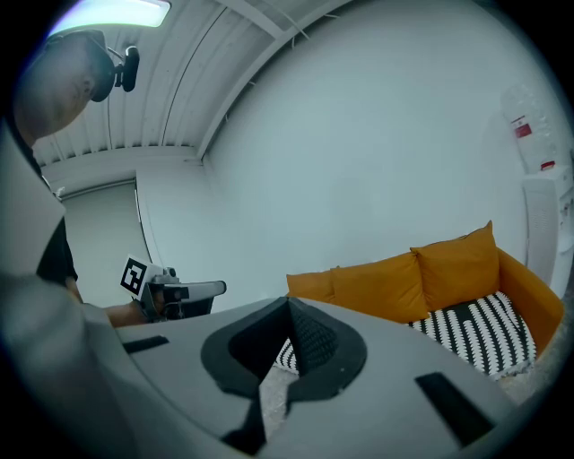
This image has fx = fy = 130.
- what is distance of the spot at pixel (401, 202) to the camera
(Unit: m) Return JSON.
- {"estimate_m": 0.67}
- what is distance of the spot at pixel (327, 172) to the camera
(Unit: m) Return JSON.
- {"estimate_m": 0.91}
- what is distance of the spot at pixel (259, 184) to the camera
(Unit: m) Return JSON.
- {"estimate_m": 1.33}
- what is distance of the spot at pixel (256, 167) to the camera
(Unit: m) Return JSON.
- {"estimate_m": 1.31}
